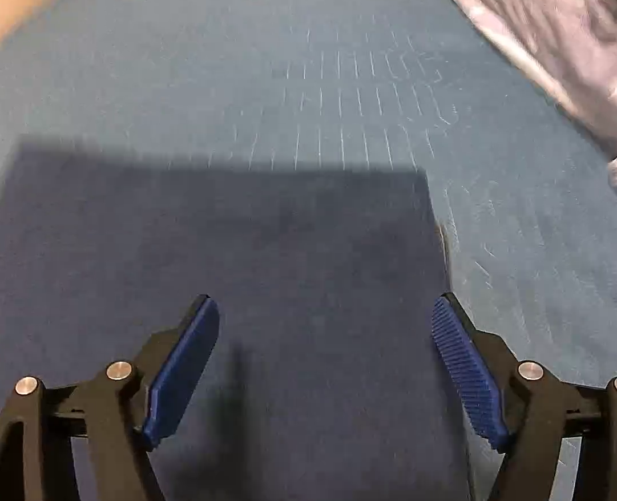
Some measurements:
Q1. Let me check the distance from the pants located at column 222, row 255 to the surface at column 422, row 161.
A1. 16.5 centimetres

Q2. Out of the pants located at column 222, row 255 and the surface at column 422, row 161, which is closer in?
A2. The pants located at column 222, row 255

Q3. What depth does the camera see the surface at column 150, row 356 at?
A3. 8.5 centimetres

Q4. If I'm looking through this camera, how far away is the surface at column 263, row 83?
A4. 30.9 centimetres

